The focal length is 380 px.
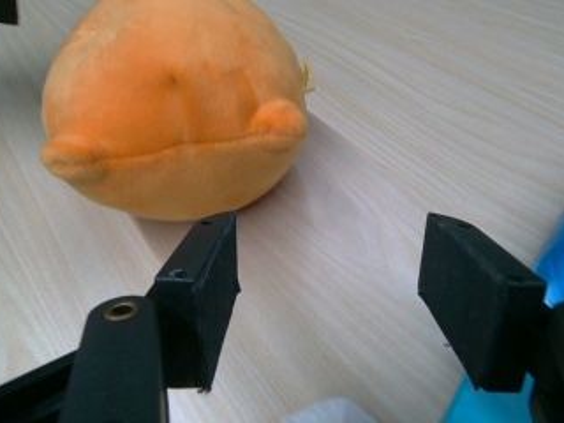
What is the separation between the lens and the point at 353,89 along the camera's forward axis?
0.955ft

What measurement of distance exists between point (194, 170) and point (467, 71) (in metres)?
0.24

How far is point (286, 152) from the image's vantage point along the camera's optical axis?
6.91 inches

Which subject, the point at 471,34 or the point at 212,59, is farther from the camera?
the point at 471,34

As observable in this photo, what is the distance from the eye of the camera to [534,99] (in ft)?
0.88

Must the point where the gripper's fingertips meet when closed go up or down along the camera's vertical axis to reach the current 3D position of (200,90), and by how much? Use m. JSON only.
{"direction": "up", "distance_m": 0.056}

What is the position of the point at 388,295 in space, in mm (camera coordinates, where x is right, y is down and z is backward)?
(53, 41, -187)

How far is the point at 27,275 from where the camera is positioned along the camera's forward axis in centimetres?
21.2

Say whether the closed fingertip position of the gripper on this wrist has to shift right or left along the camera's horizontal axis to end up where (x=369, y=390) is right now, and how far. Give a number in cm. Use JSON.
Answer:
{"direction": "right", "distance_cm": 2.5}

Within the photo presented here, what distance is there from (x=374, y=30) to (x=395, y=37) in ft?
0.07

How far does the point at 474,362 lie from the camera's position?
0.07 m

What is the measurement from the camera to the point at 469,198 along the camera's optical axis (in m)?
0.22

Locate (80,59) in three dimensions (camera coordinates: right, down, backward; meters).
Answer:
(-0.084, -0.063, -0.161)

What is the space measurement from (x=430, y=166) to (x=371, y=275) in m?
0.09

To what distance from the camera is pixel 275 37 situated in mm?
183

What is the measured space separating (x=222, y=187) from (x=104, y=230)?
0.303ft

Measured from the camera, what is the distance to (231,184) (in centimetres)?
18.0

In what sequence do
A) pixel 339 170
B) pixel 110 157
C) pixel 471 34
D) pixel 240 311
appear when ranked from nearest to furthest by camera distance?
pixel 110 157
pixel 240 311
pixel 339 170
pixel 471 34

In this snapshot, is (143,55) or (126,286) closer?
(143,55)

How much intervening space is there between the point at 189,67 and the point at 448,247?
12.3 cm

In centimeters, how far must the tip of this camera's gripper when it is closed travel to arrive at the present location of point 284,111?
7.6

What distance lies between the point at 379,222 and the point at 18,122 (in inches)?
11.10

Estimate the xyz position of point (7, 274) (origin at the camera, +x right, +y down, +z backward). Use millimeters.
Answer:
(-151, 34, -213)

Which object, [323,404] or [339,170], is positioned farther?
[339,170]

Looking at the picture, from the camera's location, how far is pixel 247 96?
164 mm

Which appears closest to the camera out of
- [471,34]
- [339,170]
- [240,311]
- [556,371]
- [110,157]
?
[556,371]

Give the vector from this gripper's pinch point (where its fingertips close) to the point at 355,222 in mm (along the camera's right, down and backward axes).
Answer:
(29, 0, -103)
